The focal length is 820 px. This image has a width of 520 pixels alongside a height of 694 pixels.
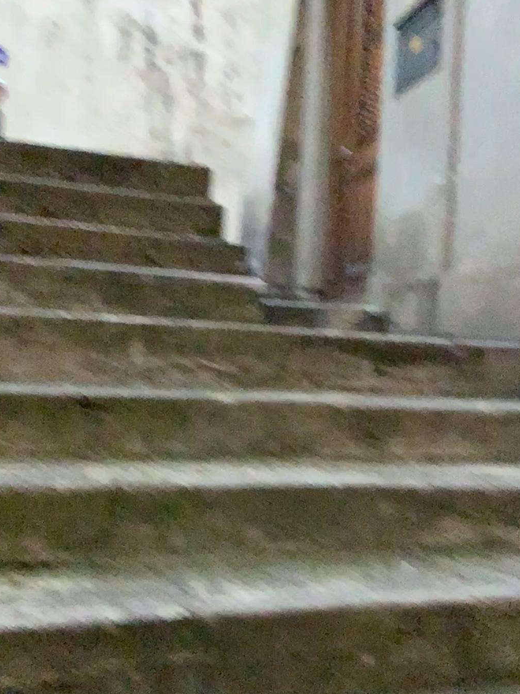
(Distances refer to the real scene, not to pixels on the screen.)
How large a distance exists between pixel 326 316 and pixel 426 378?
361 millimetres

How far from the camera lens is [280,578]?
4.88ft

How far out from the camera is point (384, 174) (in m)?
3.65

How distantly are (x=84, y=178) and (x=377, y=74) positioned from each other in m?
1.63

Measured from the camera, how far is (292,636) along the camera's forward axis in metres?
1.37

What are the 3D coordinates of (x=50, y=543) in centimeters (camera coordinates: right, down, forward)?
(-39, 37, 153)

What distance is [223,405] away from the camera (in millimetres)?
1924

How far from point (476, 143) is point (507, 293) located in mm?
772

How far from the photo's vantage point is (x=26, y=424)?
1.71 meters

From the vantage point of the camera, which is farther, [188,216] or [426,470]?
[188,216]

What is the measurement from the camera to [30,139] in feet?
11.1

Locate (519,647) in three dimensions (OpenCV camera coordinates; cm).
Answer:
(47, 54, 145)

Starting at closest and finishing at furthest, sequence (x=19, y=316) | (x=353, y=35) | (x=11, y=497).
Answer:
(x=11, y=497) → (x=19, y=316) → (x=353, y=35)

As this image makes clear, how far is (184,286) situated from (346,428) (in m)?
0.76

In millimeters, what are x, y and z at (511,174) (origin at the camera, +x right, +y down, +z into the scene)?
(929, -636, 3027)

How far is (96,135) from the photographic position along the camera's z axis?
3610mm

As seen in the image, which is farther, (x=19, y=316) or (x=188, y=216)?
(x=188, y=216)

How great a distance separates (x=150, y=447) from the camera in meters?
1.72

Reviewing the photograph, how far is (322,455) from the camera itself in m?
1.87

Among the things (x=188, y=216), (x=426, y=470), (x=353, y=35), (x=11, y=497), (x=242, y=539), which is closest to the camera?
(x=11, y=497)

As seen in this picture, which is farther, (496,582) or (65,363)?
(65,363)

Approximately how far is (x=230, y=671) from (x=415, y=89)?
293 centimetres

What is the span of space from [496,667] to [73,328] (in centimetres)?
129
